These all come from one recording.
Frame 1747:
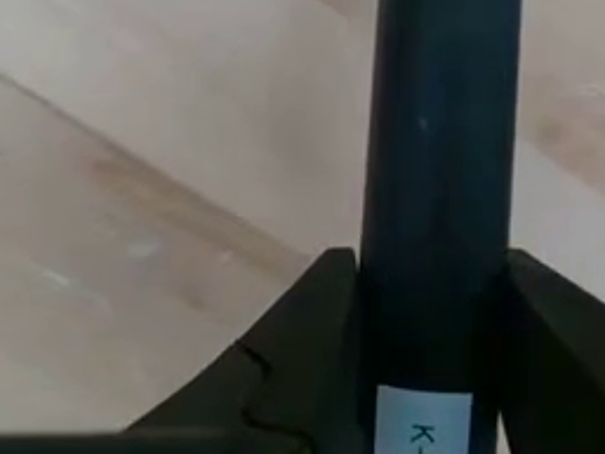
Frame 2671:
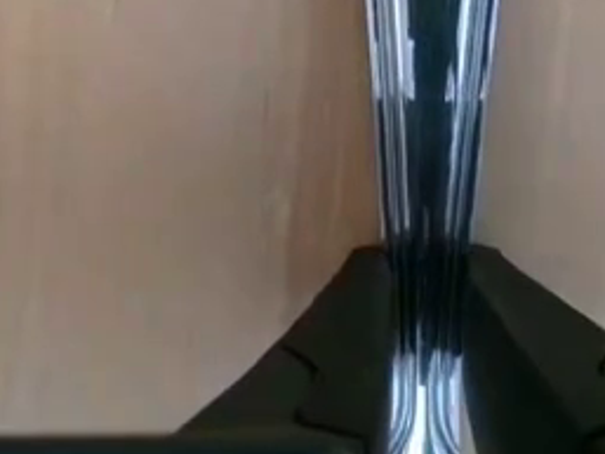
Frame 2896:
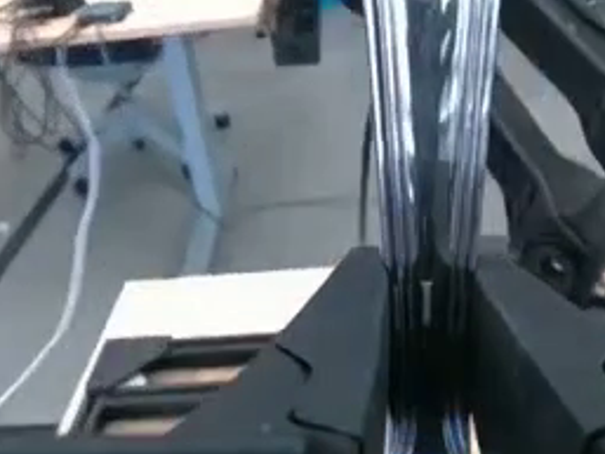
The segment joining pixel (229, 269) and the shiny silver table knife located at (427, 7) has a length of 223.3 cm.
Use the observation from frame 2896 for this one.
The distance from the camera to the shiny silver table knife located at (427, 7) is 8.8 cm.
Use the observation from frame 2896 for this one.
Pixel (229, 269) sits 230.5 cm from the camera.
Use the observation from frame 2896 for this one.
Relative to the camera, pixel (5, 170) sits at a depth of 305.6 cm.
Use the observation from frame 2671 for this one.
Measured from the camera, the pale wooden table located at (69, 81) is 10.0 cm away.
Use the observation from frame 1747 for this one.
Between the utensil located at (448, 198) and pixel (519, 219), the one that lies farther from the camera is pixel (519, 219).
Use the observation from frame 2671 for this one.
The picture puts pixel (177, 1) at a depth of 9.4 cm.
